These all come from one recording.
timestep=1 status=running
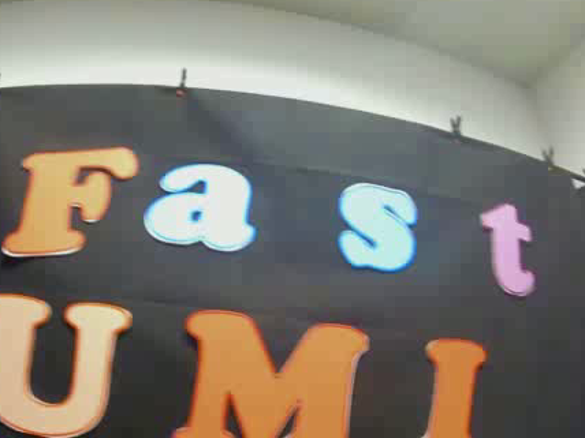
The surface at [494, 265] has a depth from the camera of 896 millimeters.
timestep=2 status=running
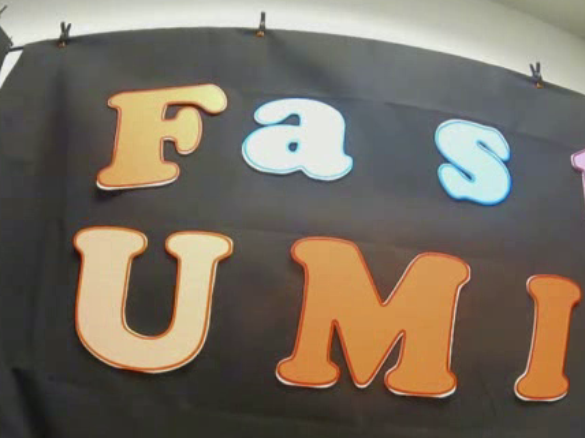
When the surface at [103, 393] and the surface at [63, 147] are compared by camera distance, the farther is the surface at [63, 147].
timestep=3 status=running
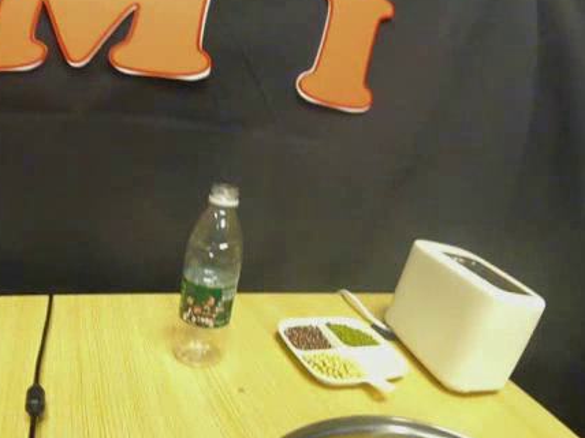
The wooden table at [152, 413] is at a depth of 366 millimeters.
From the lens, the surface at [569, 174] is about 760 millimeters away.
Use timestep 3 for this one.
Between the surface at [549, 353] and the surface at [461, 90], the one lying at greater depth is the surface at [549, 353].
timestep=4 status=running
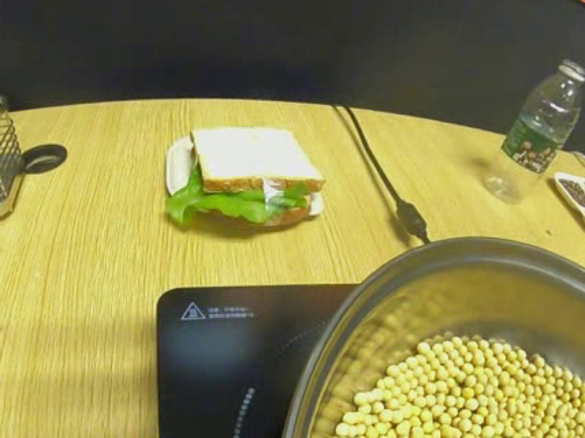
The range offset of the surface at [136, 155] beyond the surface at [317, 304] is 206 millimeters.
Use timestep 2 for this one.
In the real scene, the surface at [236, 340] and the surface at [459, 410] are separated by 466 millimeters, point to point.
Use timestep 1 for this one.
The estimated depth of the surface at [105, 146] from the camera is 961 millimeters.
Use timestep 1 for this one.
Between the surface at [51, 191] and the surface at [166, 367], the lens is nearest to the surface at [166, 367].
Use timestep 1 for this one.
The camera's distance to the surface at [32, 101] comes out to 988 millimeters.
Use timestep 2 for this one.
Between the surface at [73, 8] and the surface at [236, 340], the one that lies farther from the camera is the surface at [73, 8].
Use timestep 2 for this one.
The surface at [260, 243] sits 838 millimeters from the camera.
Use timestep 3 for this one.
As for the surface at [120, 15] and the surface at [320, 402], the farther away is the surface at [120, 15].
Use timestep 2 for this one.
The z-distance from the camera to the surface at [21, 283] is 818 millimeters.
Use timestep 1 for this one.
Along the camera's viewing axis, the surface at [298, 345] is 790 millimeters out.
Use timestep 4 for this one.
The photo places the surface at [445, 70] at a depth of 643 millimeters.
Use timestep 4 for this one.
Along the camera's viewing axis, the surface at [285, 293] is 255 millimeters out.
